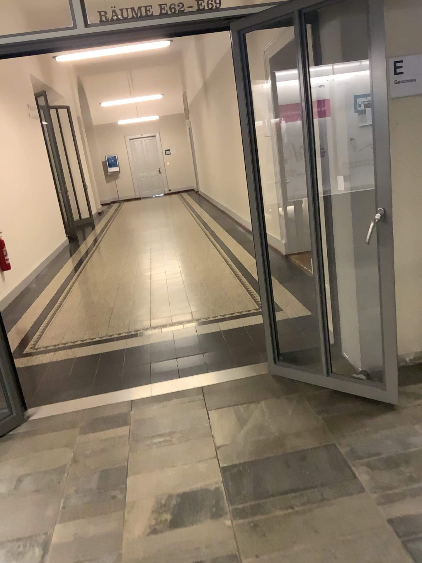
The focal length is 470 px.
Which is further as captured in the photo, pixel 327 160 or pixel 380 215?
pixel 327 160

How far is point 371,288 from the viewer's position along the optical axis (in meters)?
2.68

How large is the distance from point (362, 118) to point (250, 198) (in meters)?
0.75

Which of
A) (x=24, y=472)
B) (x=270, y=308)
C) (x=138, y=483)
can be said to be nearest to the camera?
(x=138, y=483)

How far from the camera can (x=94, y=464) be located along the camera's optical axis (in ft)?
7.91

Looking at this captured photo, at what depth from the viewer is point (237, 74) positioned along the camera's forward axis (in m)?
2.61

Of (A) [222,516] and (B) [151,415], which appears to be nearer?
(A) [222,516]

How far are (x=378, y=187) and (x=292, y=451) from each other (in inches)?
52.9

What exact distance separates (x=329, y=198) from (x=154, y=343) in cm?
189

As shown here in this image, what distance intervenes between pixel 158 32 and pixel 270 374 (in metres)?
2.13

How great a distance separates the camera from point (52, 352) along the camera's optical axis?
391 cm

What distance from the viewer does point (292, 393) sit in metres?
2.81

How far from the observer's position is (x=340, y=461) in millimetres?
2176

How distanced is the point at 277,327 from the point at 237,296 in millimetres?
1010

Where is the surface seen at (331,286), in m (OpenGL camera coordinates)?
(0.80, -0.07, -3.08)

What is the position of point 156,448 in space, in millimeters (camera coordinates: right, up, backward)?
(-283, -908, -2457)

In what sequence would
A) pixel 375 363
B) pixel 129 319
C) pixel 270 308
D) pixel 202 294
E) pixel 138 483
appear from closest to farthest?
pixel 138 483, pixel 375 363, pixel 270 308, pixel 129 319, pixel 202 294

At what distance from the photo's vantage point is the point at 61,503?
7.11 ft

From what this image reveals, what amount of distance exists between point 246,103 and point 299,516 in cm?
210

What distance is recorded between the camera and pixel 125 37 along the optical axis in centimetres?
257

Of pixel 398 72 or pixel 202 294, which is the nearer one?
pixel 398 72

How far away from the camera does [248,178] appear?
2.80 meters

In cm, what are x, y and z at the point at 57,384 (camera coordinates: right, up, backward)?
(-109, -78, -335)
